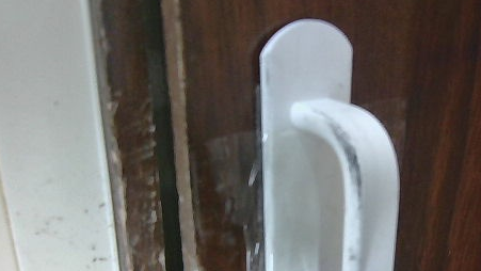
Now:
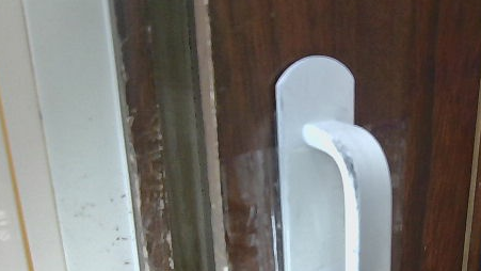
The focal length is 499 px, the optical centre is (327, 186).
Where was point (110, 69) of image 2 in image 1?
[84, 36]
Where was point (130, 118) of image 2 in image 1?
[113, 104]
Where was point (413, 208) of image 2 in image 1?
[441, 209]
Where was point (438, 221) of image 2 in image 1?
[465, 222]
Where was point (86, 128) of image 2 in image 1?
[51, 116]
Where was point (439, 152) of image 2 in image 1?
[473, 144]
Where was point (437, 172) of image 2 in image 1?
[469, 167]
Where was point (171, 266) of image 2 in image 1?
out of view
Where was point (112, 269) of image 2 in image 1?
out of view
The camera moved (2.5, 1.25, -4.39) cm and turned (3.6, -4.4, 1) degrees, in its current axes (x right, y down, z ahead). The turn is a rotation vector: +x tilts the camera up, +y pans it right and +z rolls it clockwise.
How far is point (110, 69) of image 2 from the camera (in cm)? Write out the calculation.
Same point in image 1: (84, 36)
Lens distortion: small
With the camera's turn undone = (84, 36) rotated by (-3.6, 4.4, -1) degrees = (131, 78)
Disparity in x = 131 - 110 = 21 px
Pixels from centre = 131 - 327 = -196 px
Depth = (focal length * move right - pixels from centre * move ahead) / disparity = (499 * 2.5 - (-196) * (-4.39)) / 21 = (1247.5 - 860.44) / 21 = 387.06 / 21 = 18.4 cm
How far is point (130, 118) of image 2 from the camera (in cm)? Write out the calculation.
Same point in image 1: (113, 104)
Lens distortion: small
With the camera's turn undone = (113, 104) rotated by (-3.6, 4.4, -1) degrees = (157, 141)
Disparity in x = 157 - 130 = 27 px
Pixels from centre = 157 - 327 = -170 px
Depth = (focal length * move right - pixels from centre * move ahead) / disparity = (499 * 2.5 - (-170) * (-4.39)) / 27 = (1247.5 - 746.3) / 27 = 501.2 / 27 = 18.6 cm
